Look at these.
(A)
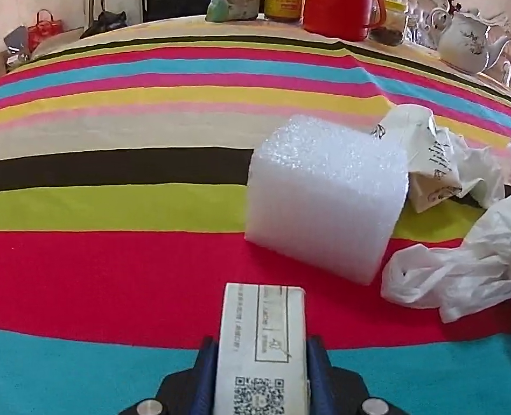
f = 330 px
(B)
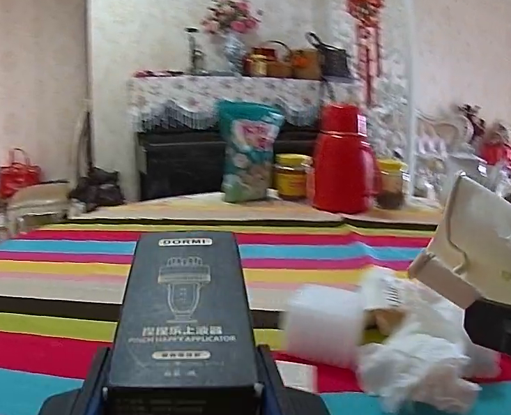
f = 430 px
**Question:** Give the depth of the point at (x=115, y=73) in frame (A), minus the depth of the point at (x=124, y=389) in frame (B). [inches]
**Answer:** 11.2 inches

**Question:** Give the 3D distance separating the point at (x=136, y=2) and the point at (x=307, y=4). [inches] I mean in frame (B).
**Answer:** 50.2 inches

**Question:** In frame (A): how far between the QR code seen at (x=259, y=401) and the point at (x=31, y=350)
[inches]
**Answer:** 4.1 inches

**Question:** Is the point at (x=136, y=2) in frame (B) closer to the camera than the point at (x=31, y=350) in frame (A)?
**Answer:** no

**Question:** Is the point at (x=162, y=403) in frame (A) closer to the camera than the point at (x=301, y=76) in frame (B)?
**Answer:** yes

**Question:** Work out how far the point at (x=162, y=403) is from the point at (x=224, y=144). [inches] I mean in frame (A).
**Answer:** 7.7 inches

